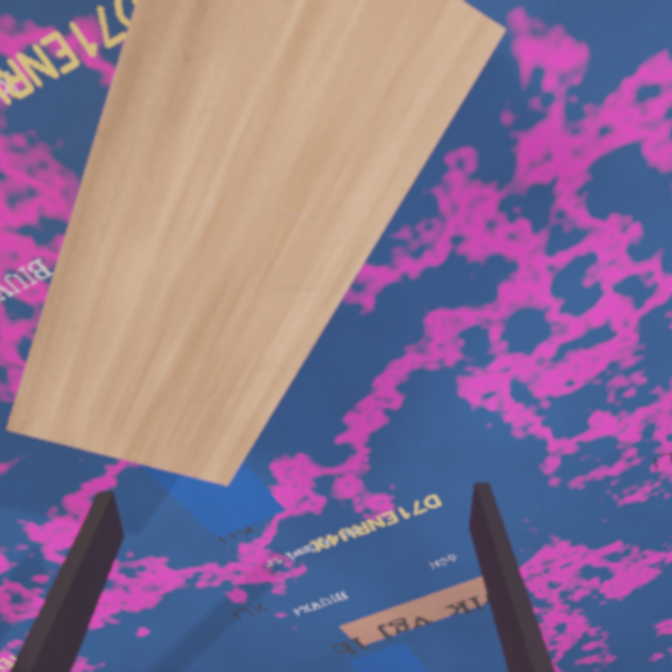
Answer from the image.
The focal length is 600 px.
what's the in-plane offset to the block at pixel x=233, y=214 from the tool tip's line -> Lining the jaws up with the block at pixel x=233, y=214 requires a translation of 0.8 cm left and 6.7 cm up.
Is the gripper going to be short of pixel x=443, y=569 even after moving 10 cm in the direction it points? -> No
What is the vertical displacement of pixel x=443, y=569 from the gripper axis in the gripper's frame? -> In the wrist camera image, the vertical offset of pixel x=443, y=569 from the gripper's pointing line is 8.3 cm down.
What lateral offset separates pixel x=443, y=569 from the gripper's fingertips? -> The horizontal offset in the image from the tool tip to pixel x=443, y=569 is 4.8 cm right.
